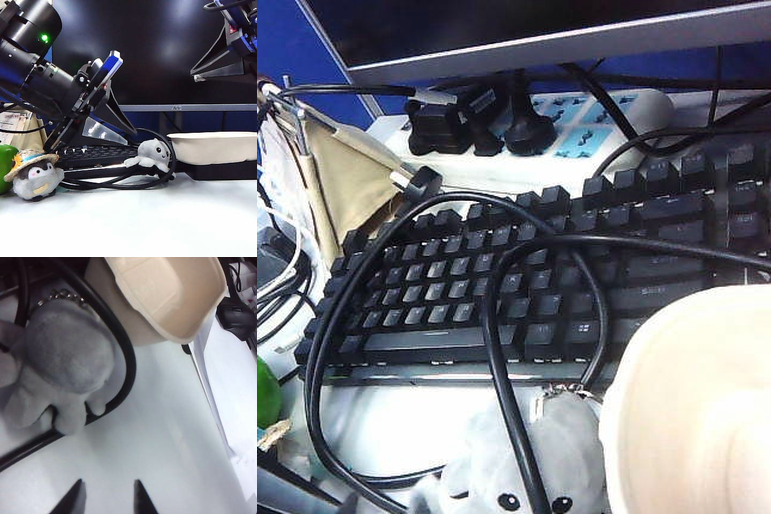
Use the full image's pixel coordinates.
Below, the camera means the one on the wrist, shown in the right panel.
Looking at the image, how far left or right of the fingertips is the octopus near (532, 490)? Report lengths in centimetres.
4.4 centimetres to the right
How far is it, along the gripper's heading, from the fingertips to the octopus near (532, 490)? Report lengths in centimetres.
7.4 centimetres
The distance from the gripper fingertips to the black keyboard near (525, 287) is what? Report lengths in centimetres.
24.1 centimetres
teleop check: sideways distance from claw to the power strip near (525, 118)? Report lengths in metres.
0.069 metres to the right
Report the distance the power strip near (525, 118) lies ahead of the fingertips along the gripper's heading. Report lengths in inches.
14.1 inches
